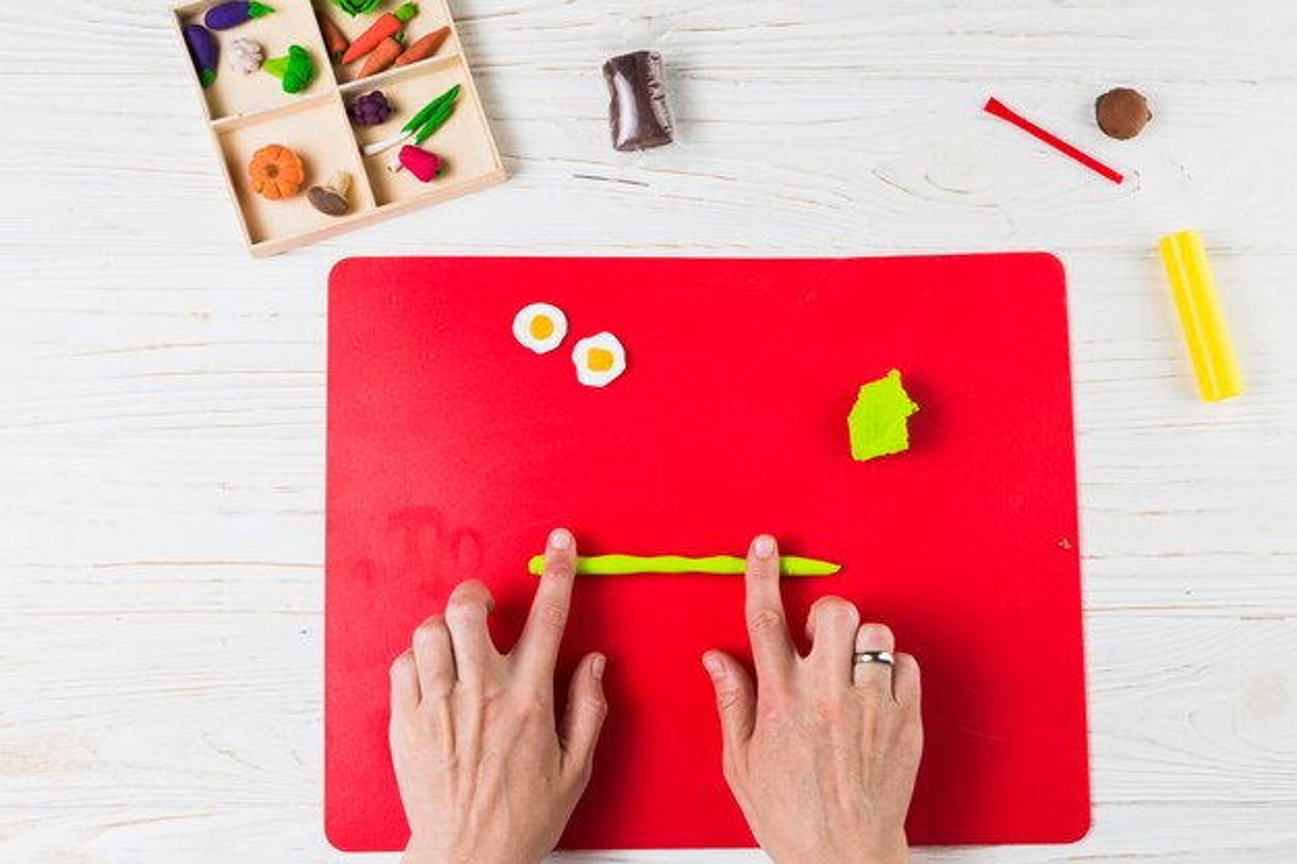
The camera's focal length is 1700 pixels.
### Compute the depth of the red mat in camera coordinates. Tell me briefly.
Close to 86.9 centimeters.

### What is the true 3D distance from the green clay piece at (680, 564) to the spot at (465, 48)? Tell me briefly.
roughly 28.8 centimeters

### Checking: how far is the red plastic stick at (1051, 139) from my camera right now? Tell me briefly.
Approximately 88.1 centimeters.

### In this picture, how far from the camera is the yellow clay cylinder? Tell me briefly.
I'd say 86.4 centimeters.

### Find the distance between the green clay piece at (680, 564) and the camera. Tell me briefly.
It's roughly 86.2 centimeters from the lens.

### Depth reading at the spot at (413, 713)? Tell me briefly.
Roughly 84.0 centimeters.

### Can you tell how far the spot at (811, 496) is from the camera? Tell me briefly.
Roughly 86.9 centimeters.

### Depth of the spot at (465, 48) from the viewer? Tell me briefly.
About 87.9 centimeters from the camera.

